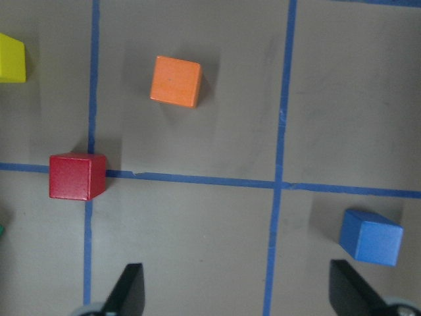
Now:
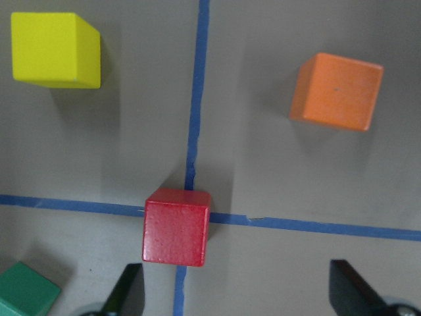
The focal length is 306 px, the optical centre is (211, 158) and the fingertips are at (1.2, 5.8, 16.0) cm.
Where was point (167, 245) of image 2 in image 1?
[65, 187]
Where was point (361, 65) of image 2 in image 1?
[185, 63]
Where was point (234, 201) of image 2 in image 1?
[123, 161]
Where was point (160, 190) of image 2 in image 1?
[68, 153]
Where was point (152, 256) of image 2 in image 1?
[57, 194]
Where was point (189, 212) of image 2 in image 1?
[78, 164]
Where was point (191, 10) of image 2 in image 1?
[86, 26]
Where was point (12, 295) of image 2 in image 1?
out of view
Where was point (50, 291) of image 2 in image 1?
out of view
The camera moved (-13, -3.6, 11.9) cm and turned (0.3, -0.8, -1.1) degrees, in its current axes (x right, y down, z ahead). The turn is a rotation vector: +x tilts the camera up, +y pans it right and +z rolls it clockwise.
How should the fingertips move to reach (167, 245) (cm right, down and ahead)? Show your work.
Same point in image 1: (65, 187)
Lens distortion: small
With the camera's turn undone = (65, 187) rotated by (-0.3, 0.8, 1.1) degrees = (70, 186)
Shift in x = 70 - 167 = -97 px
Pixels from centre = 70 - 211 = -141 px
Depth = (focal length * move right - pixels from centre * move ahead) / shift = (306 * (-13) - (-141) * 11.9) / (-97) = (-3978 - (-1677.9)) / (-97) = -2300.1 / (-97) = 23.7 cm
Right of the camera = (x - centre x) * depth / focal length = (167 - 211) * 23.7 / 306 = -3.4 cm
Down from the camera = (y - centre y) * depth / focal length = (245 - 158) * 23.7 / 306 = 6.7 cm
Offset = (right, down, depth) - fingertips = (-3.4, 6.7, 23.7) - (1.2, 5.8, 16.0) = (-4.6, 0.9, 7.7) cm
Between the fingers? no
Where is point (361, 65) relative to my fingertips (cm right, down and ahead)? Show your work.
Same point in image 1: (185, 63)
Lens distortion: small
With the camera's turn undone = (185, 63) rotated by (-0.3, 0.8, 1.1) degrees = (191, 64)
Shift in x = 191 - 361 = -170 px
Pixels from centre = 191 - 211 = -20 px
Depth = (focal length * move right - pixels from centre * move ahead) / shift = (306 * (-13) - (-20) * 11.9) / (-170) = (-3978 - (-238)) / (-170) = -3740 / (-170) = 22.0 cm
Right of the camera = (x - centre x) * depth / focal length = (361 - 211) * 22.0 / 306 = 10.8 cm
Down from the camera = (y - centre y) * depth / focal length = (65 - 158) * 22.0 / 306 = -6.7 cm
Offset = (right, down, depth) - fingertips = (10.8, -6.7, 22.0) - (1.2, 5.8, 16.0) = (9.6, -12.5, 6.0) cm
Between the fingers? no
